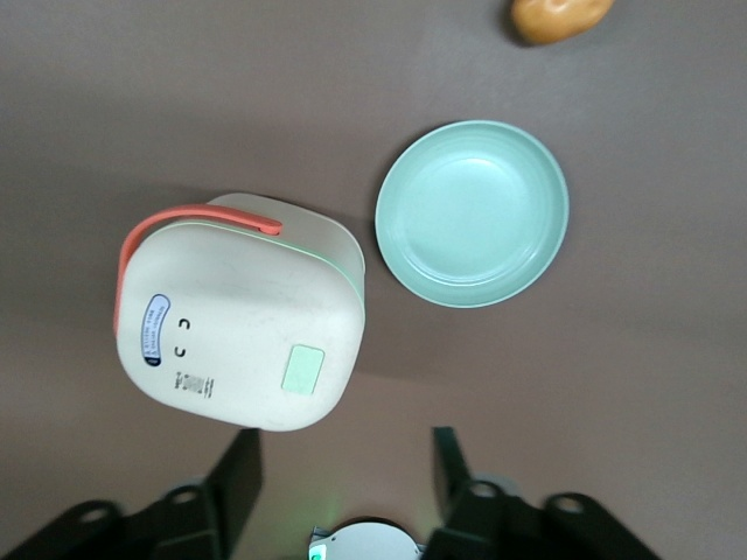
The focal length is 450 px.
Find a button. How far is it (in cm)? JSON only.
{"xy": [306, 371], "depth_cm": 35.1}
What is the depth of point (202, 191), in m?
0.481
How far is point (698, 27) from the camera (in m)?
0.422
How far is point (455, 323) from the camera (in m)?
0.538
